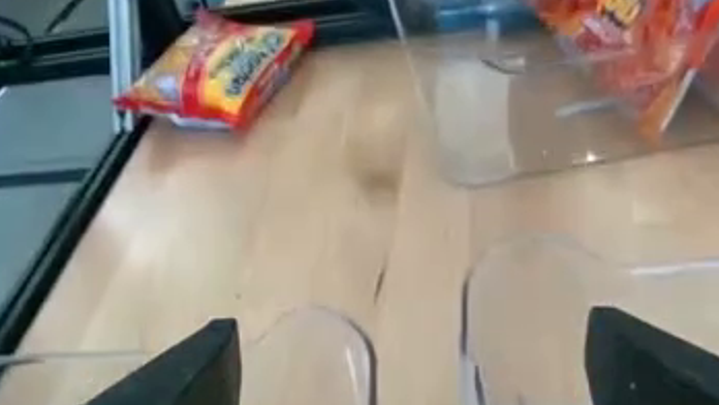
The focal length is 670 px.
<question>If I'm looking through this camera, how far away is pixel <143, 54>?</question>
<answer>Around 63.4 centimetres</answer>
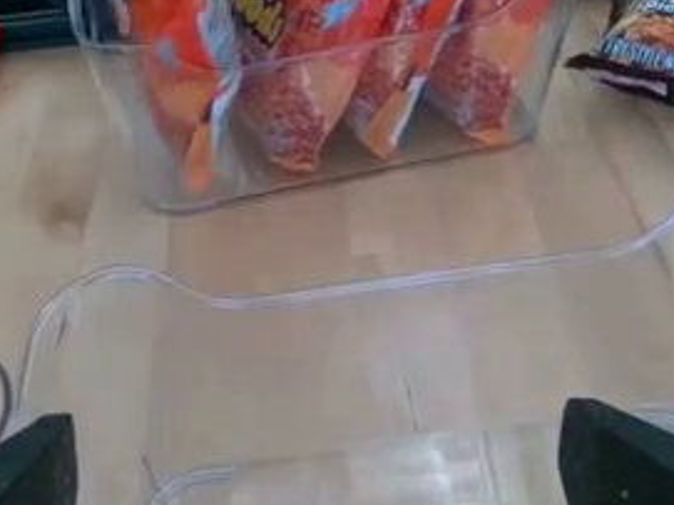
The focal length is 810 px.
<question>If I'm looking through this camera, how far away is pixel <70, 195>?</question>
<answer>Around 46.2 centimetres</answer>
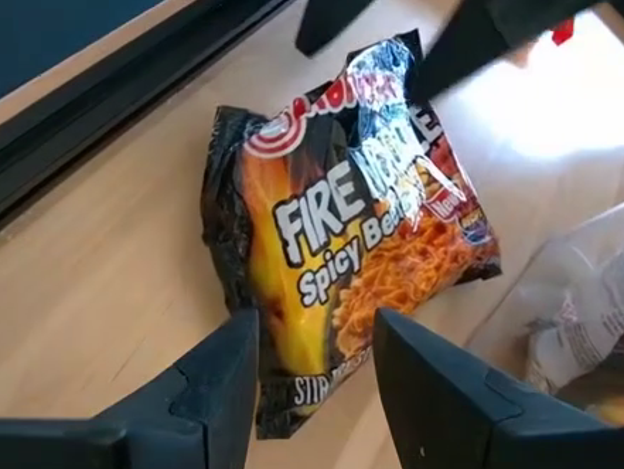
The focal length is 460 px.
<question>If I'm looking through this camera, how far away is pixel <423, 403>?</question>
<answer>Around 7.8 centimetres</answer>
